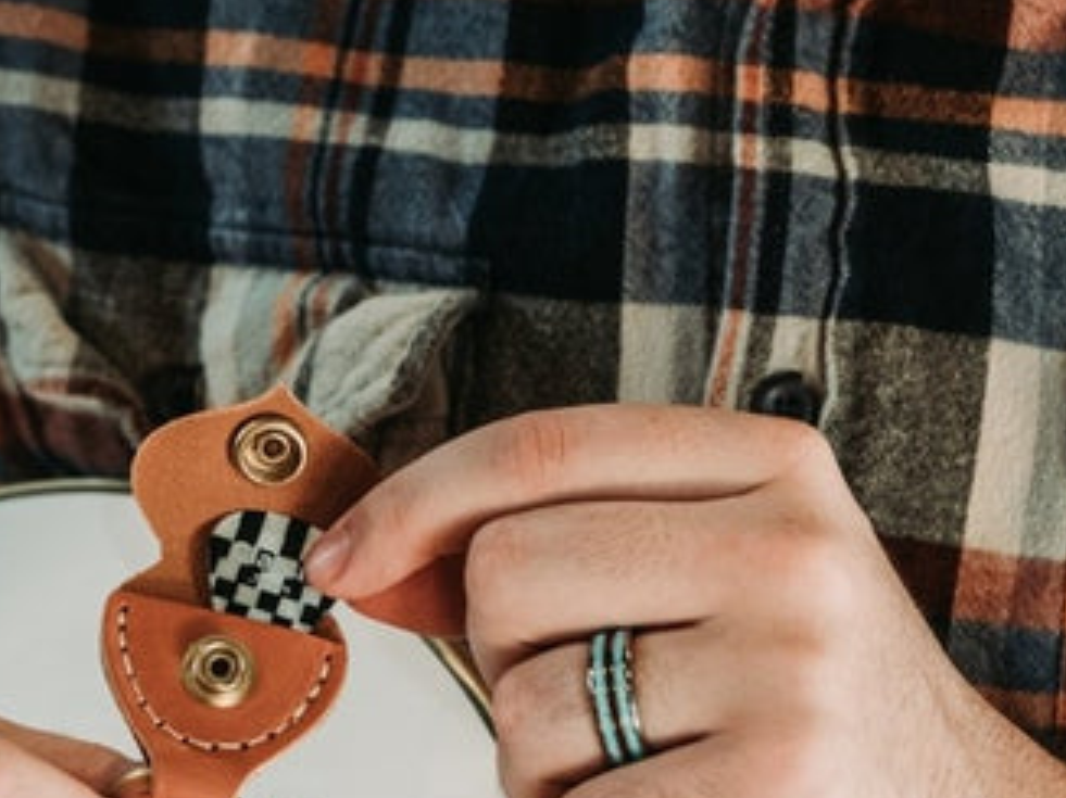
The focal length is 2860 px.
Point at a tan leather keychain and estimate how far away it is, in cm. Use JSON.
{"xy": [226, 604], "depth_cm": 48.8}
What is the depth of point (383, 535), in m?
0.480
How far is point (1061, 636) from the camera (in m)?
0.567
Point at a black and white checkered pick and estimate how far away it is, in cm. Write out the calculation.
Location: (262, 568)
Opposite edges: (223, 519), (311, 630)
Apparent span = √((311 - 223)² + (630 - 519)²) = 142 px
True span ≈ 2.4 cm
Distance = focal length × true span / apparent span = 2860 × 2.4 / 142 = 48.3 cm
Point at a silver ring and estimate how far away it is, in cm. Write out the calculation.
Location: (614, 695)
Opposite edges: (607, 630), (624, 763)
Apparent span = √((624 - 607)² + (763 - 630)²) = 134 px
True span ≈ 2.2 cm
Distance = focal length × true span / apparent span = 2860 × 2.2 / 134 = 47.0 cm
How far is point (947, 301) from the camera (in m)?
0.570
